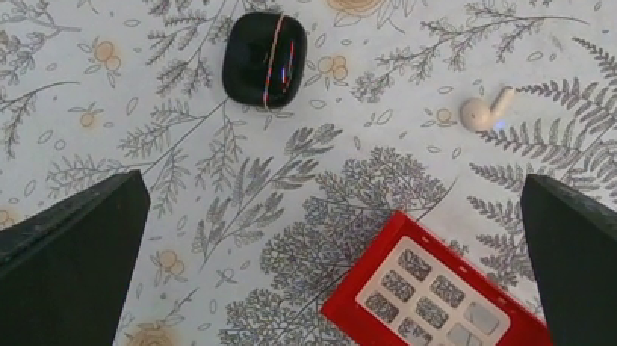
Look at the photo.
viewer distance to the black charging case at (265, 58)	35 cm
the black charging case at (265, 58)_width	4 cm
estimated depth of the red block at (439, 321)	34 cm
